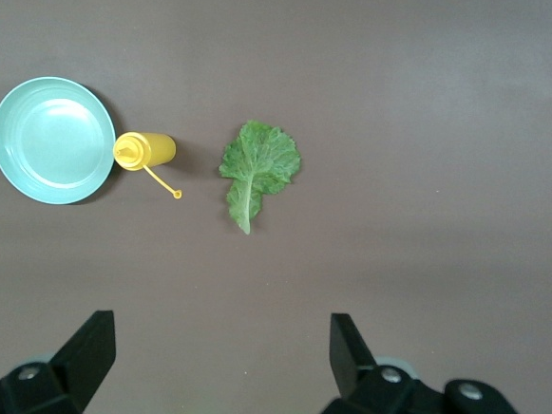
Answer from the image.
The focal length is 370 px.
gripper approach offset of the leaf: 420 mm
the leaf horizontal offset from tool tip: 33 mm to the right
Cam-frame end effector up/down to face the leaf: up
